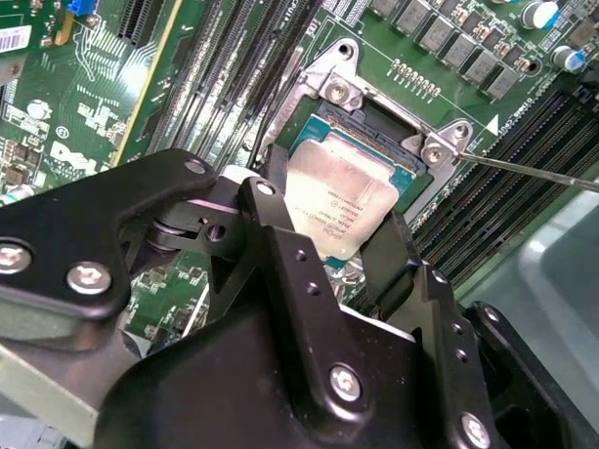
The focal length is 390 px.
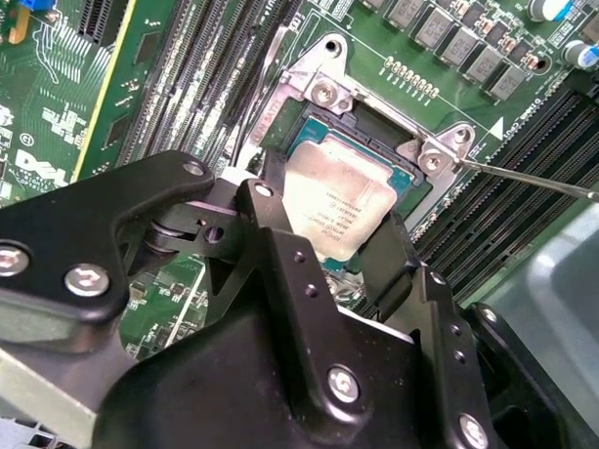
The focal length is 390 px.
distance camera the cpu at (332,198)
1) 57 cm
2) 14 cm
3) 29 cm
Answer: 2
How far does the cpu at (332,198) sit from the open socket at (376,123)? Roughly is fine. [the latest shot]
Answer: 3 cm
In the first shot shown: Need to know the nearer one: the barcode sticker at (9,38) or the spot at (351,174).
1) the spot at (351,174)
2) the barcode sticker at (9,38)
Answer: 2
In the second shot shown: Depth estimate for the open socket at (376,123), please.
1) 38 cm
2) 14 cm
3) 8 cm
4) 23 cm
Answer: 2
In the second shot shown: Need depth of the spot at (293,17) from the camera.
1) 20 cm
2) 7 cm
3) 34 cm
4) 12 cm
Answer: 4
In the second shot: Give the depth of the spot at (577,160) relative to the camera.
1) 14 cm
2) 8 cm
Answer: 1
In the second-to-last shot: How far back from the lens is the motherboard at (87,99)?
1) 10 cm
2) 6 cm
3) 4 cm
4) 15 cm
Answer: 4
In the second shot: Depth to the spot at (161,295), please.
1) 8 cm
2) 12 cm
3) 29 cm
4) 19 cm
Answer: 4
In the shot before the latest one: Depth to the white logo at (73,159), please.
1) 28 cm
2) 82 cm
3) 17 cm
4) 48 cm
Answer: 3
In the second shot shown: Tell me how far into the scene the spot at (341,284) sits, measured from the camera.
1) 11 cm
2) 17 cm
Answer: 2
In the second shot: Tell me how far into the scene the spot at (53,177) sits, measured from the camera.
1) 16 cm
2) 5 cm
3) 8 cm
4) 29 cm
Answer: 1
